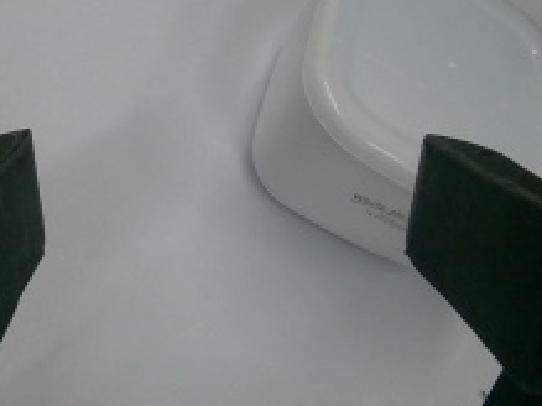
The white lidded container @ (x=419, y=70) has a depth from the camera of 20.7 centimeters.
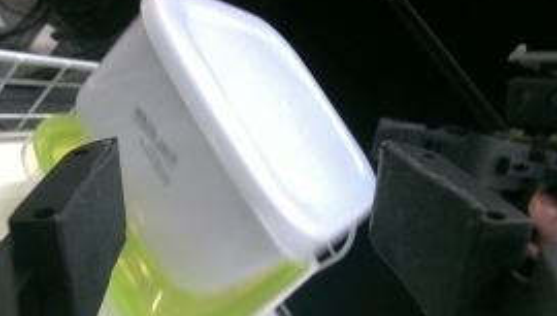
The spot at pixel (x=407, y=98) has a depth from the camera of 113.9 centimeters.
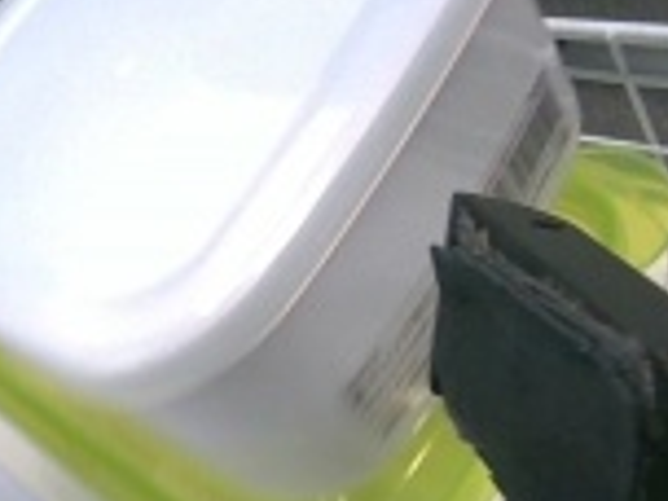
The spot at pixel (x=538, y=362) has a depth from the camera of 9.1 centimeters.
